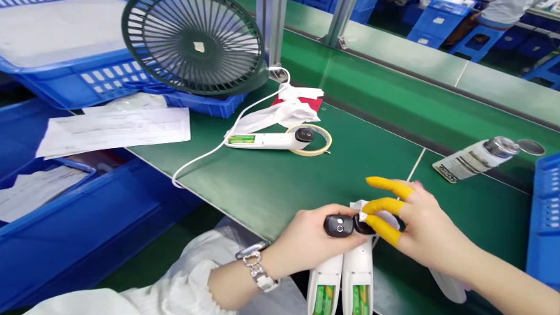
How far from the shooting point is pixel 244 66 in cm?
31.1

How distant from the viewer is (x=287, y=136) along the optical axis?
368 millimetres

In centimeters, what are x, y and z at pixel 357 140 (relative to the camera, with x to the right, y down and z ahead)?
(15.5, -4.4, 41.6)

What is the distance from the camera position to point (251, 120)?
1.386 feet

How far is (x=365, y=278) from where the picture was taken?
0.26 m

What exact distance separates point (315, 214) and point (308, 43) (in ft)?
2.54

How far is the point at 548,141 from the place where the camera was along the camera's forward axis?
46.7cm

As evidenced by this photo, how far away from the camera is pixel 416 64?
2.137ft

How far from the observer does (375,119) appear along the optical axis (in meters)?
0.47

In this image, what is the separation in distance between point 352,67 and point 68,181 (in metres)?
1.00

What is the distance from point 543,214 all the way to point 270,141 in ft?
1.63

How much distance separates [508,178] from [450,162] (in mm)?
224

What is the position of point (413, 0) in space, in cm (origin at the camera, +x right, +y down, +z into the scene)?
(200.8, -314.5, 277.9)

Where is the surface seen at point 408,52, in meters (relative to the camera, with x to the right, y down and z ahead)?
(0.467, -0.505, 0.698)

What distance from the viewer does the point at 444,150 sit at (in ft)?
1.37

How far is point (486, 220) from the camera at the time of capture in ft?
1.10

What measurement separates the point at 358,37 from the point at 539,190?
82.5 cm
